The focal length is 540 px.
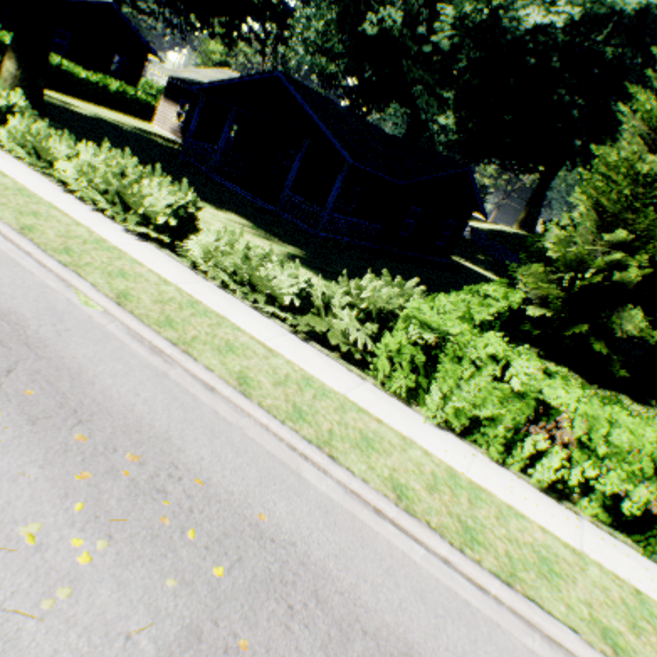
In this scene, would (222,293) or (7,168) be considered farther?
(7,168)

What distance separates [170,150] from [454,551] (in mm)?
27859

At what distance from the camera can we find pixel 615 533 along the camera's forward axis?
29.2 ft

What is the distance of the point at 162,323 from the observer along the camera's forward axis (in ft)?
28.0

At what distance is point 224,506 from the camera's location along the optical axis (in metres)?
5.63

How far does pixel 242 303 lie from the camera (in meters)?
11.1

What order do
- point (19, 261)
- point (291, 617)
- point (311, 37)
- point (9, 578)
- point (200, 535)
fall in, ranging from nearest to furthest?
1. point (9, 578)
2. point (291, 617)
3. point (200, 535)
4. point (19, 261)
5. point (311, 37)

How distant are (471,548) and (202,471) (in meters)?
3.33

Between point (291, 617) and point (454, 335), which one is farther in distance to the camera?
point (454, 335)

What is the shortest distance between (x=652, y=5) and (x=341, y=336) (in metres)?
31.0

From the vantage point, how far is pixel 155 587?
4440 mm

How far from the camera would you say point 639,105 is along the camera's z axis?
1751cm

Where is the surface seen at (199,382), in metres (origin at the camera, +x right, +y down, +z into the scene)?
(-1.86, 0.73, 7.66)

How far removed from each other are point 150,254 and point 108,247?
969 millimetres

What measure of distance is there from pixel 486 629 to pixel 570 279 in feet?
47.8

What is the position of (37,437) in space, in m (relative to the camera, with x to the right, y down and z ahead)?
(-2.88, 1.06, 5.29)

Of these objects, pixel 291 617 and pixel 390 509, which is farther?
pixel 390 509

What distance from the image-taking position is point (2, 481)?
4646 mm

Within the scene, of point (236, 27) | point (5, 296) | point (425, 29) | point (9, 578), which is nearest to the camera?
point (9, 578)

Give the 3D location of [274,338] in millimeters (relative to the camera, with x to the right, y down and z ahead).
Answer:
(-1033, 150, 10080)

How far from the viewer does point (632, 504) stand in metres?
8.59

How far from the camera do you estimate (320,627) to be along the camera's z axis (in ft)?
15.9

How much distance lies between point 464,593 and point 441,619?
62cm
